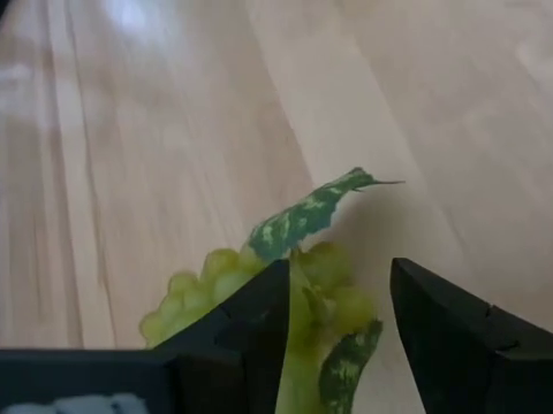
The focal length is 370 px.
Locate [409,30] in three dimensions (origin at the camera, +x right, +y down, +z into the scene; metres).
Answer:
(0.057, -0.076, 0.156)

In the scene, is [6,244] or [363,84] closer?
[363,84]

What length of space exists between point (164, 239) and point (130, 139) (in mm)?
92

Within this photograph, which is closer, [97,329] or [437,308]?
[437,308]

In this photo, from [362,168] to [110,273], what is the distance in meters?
0.210

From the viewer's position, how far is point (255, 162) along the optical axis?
0.667 feet

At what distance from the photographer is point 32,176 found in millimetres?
405

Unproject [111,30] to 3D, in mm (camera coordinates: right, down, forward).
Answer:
(-144, -155, 337)

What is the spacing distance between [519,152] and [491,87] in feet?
0.089

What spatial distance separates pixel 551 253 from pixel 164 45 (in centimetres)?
27.2

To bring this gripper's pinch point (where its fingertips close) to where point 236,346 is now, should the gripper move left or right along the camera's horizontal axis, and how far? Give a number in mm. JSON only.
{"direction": "left", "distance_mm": 25}

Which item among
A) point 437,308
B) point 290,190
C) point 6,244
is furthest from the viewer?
point 6,244

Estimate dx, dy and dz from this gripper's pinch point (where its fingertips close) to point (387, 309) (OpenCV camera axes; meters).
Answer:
(0.026, 0.022, 0.037)

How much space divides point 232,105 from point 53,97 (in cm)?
27.6

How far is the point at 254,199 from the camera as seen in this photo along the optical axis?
200 millimetres

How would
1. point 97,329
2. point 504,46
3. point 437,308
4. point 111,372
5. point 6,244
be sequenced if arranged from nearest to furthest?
point 111,372 < point 437,308 < point 504,46 < point 97,329 < point 6,244

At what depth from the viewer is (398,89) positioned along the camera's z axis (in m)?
0.156

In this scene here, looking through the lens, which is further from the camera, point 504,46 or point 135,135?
point 135,135

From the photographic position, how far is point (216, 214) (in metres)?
0.217

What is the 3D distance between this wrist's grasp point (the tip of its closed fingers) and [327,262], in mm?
22

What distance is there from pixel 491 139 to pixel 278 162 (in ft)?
0.326

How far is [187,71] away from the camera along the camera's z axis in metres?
0.255

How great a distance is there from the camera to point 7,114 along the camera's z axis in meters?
0.491

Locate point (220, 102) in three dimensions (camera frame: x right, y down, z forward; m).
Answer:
(-0.033, -0.063, 0.229)

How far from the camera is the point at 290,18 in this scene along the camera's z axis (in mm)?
202

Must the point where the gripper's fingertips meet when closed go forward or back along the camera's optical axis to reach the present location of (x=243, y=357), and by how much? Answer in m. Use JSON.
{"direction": "back", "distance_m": 0.051}

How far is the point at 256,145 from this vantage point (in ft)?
0.671
